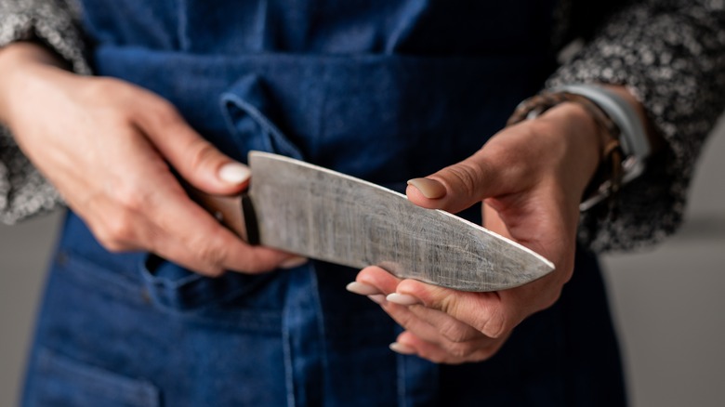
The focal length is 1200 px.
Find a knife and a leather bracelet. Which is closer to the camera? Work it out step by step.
Knife: pixel (368, 227), depth ≈ 57.7 cm
Leather bracelet: pixel (609, 152), depth ≈ 64.8 cm
Comparison: 57.7 < 64.8
Answer: knife
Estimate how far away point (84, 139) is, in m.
0.70
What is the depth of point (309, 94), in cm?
69.3
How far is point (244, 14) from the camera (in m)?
0.71
